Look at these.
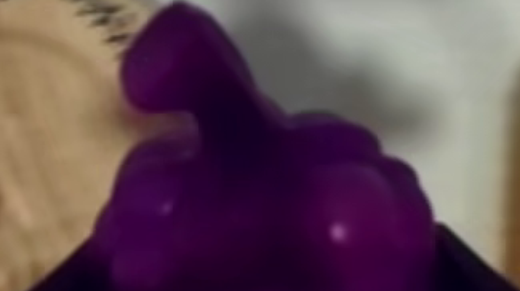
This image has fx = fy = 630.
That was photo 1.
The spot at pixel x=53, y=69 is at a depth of thirty-five centimetres.
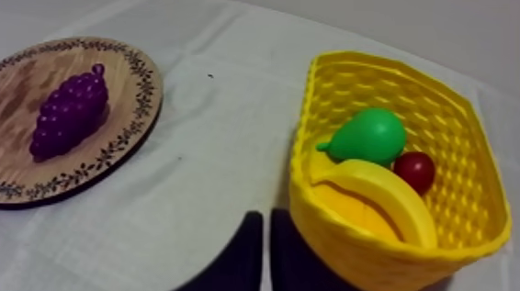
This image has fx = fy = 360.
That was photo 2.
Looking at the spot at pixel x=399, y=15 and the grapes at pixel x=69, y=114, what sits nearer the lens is the grapes at pixel x=69, y=114.
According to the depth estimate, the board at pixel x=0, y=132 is thirty-four centimetres from the camera.
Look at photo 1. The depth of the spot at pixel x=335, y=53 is thirty-three centimetres.
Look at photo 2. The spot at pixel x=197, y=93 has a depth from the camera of forty-three centimetres.
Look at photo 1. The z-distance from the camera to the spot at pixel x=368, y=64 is thirty-three centimetres.
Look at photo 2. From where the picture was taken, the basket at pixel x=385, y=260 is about twenty centimetres away.
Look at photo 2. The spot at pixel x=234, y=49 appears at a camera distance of fifty-two centimetres.
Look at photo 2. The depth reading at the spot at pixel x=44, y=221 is twenty-eight centimetres.
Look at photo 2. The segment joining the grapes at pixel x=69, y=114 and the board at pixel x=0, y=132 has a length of twelve centimetres.
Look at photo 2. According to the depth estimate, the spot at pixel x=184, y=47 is fifty-one centimetres from the camera.
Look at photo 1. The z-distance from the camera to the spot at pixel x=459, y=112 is thirty-three centimetres.
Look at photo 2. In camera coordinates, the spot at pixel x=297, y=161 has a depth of twenty-two centimetres.
